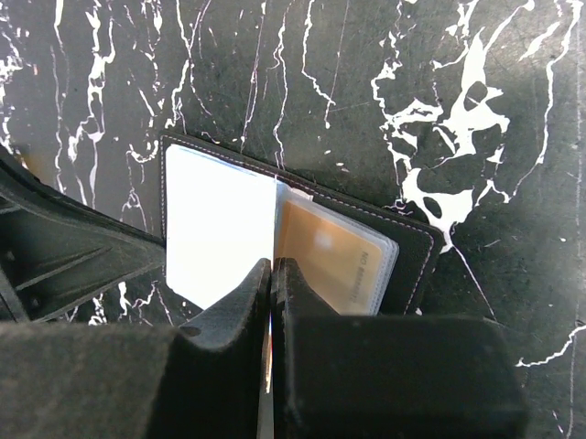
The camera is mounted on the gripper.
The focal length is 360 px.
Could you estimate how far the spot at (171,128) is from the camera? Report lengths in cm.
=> It's 20.6 centimetres away.
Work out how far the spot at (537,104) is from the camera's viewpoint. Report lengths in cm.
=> Somewhere near 11.6 centimetres.
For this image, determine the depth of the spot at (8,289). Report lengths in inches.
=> The spot at (8,289) sits about 6.9 inches away.
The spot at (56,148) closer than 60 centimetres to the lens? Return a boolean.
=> True
